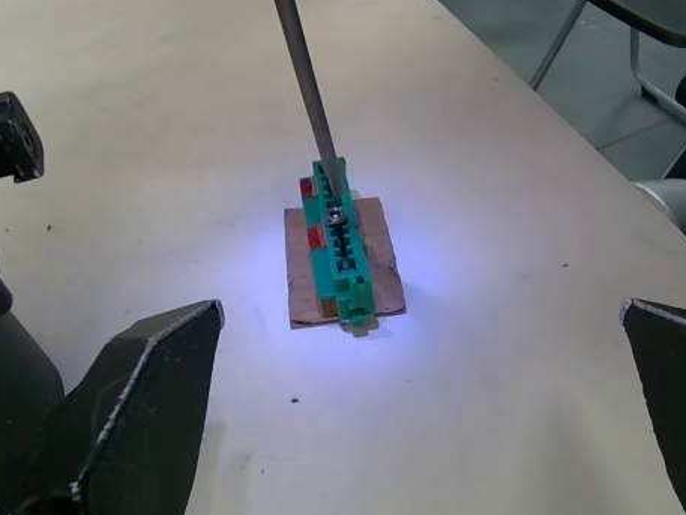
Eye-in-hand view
When you look at this photo, can you tell me which of the two, the tiny green-and-brown block at [339, 255] or the surface at [26, 155], is positioned farther away from the camera that took it?
A) the surface at [26, 155]
B) the tiny green-and-brown block at [339, 255]
B
Roughly how far is the tiny green-and-brown block at [339, 255] from the surface at [407, 265] in the actual scene (cm)?
2.0 cm
Find the distance between the surface at [412, 29] and the camera.
A) 39.0 cm
B) 24.7 cm
C) 15.7 cm
B
Need depth of the surface at [105, 302] from the camera.
A) 70.8 cm
B) 153.6 cm
C) 32.7 cm
D) 15.1 cm
D
need distance the surface at [26, 155] to the surface at [448, 231]
A) 10.3 cm
B) 37.9 cm
C) 72.9 cm
D) 19.7 cm
A
What distance separates the surface at [273, 245] from the camera?
A) 2.8 cm
B) 9.0 cm
C) 16.1 cm
D) 5.0 cm
C
Work out how far the surface at [407, 265] is from the camera's viewpoint.
A) 21.8 cm
B) 15.4 cm
C) 10.8 cm
B
Say how far the surface at [412, 29] is from the surface at [273, 245].
A) 13.4 cm
B) 37.0 cm
C) 61.4 cm
D) 22.3 cm
A
